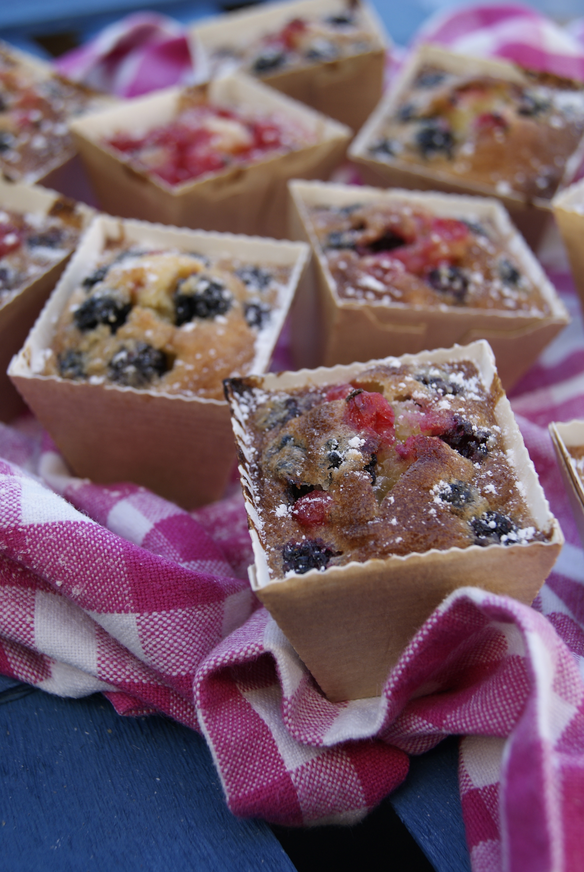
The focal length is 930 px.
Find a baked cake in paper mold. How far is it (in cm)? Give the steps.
Location: (388, 584)
Opposite edges: (307, 665), (493, 359)
Apparent size = sqrt((493 - 307)^2 + (665 - 359)^2) = 358 px
True size ≈ 8.6 cm
Depth = focal length * true size / apparent size = 930 * 8.6 / 358 = 22.3 cm
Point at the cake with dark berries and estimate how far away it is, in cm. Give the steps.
Location: (385, 504)
Opposite edges: (301, 658), (477, 342)
Apparent size = sqrt((477 - 301)^2 + (658 - 342)^2) = 362 px
True size ≈ 9.1 cm
Depth = focal length * true size / apparent size = 930 * 9.1 / 362 = 23.4 cm
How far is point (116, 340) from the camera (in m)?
0.29
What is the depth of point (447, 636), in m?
0.22
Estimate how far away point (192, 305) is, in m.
0.30
